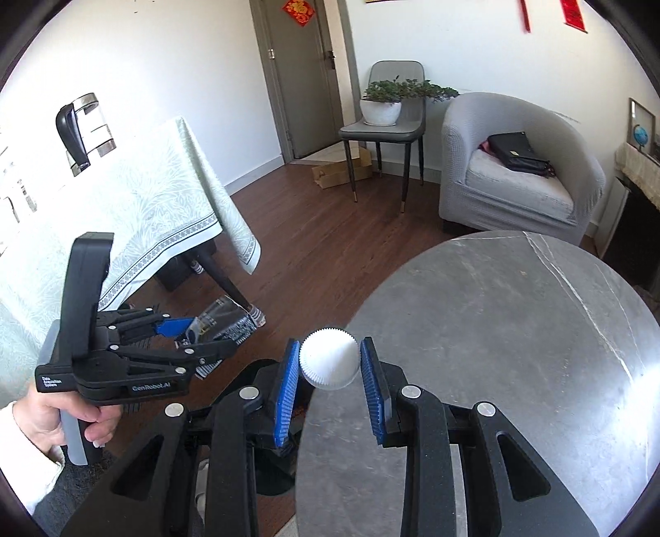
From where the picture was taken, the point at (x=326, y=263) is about 1.07 m away.
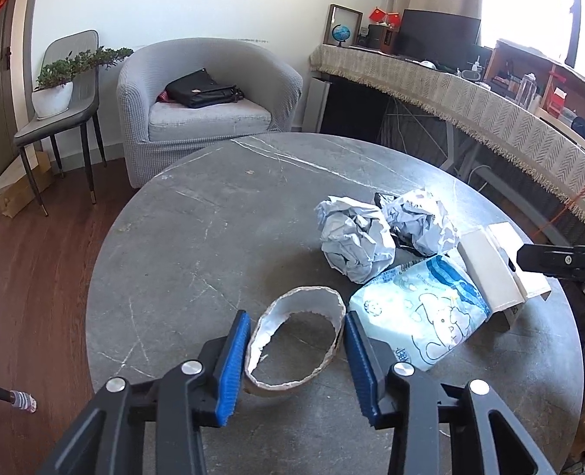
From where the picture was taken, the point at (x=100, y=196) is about 1.02 m away.
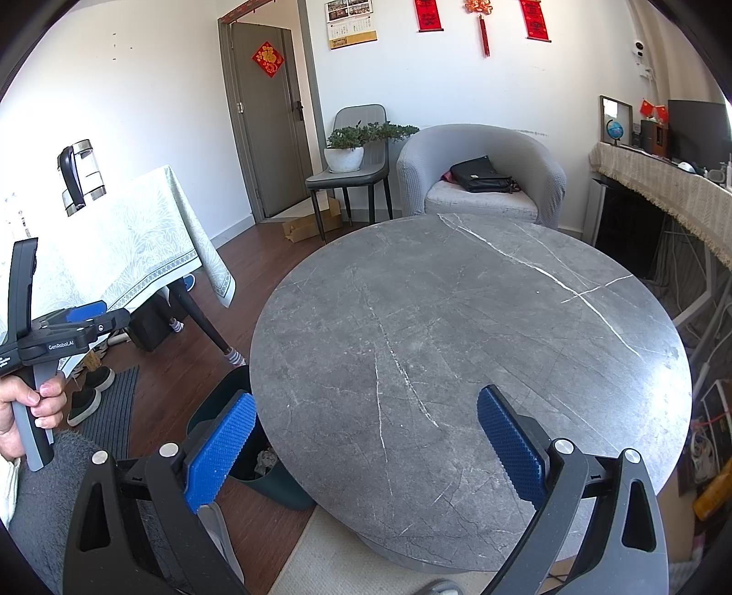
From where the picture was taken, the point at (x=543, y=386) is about 0.17 m away.
